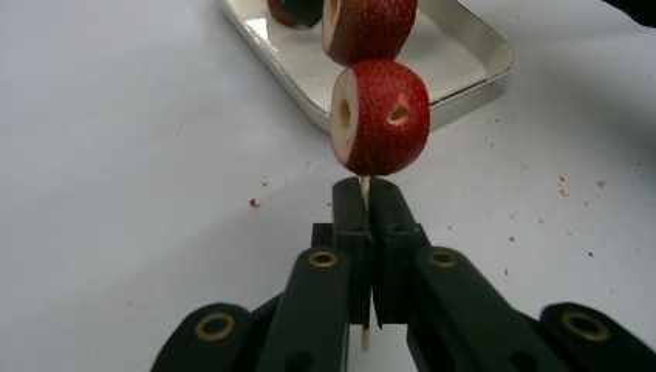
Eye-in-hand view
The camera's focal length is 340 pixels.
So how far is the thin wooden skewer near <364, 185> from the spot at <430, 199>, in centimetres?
7.3 centimetres
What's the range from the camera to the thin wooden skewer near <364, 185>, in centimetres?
9.4 centimetres
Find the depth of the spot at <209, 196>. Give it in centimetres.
13.4 centimetres
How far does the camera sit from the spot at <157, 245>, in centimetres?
12.0 centimetres
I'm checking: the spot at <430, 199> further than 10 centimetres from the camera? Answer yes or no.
yes
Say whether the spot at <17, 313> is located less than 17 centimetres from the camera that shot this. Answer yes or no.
yes
